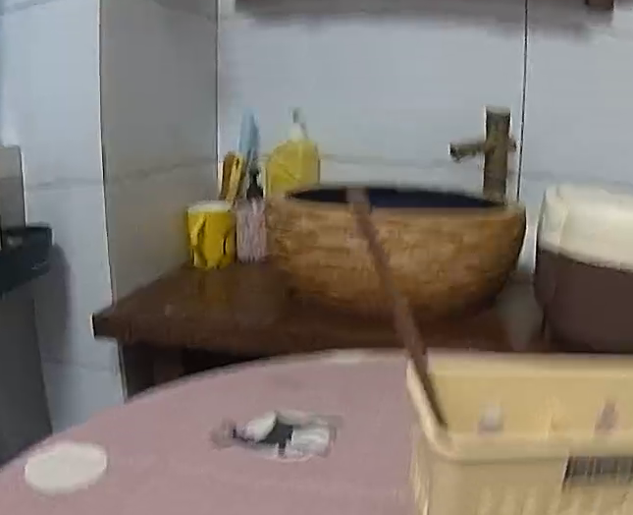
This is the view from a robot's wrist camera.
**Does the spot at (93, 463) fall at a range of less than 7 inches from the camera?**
No

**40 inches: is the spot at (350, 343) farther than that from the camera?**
No

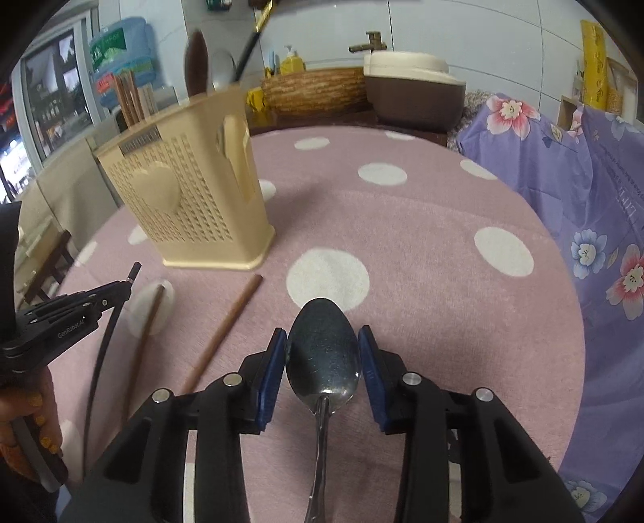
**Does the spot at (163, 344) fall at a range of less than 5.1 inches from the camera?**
No

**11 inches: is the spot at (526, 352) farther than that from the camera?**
No

